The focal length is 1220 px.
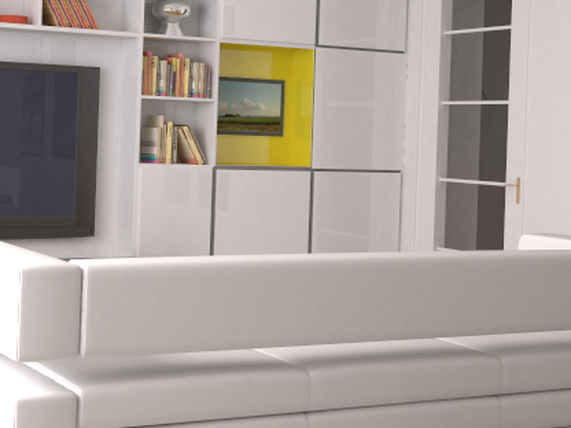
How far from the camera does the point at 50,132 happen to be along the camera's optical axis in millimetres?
7436

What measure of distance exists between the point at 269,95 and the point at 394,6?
3.53 ft

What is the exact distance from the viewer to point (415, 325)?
3.91 metres

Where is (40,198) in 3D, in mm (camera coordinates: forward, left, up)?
(7438, 1510, 96)

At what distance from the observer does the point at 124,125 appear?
7677mm

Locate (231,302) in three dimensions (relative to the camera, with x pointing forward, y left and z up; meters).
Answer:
(3.56, 0.16, -0.26)

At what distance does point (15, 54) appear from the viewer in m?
7.36

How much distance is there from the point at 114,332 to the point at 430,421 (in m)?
1.16

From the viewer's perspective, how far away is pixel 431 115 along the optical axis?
827 cm

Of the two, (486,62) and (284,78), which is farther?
(486,62)

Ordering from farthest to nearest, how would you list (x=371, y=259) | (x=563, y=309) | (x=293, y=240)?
(x=293, y=240) → (x=563, y=309) → (x=371, y=259)

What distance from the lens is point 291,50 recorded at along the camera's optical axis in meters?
8.28

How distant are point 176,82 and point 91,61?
56 cm

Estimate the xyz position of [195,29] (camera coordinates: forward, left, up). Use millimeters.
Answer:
(7987, 595, 1223)

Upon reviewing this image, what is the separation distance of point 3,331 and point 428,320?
1.37 metres

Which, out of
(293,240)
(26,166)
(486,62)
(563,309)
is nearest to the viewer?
(563,309)

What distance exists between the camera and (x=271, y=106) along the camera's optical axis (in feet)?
27.3

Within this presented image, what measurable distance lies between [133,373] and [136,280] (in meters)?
0.31

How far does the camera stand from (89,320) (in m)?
3.34

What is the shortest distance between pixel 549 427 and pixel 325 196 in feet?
13.6

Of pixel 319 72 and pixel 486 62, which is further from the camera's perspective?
pixel 486 62

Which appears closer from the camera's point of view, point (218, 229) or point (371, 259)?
point (371, 259)

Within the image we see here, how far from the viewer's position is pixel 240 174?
7.90 metres
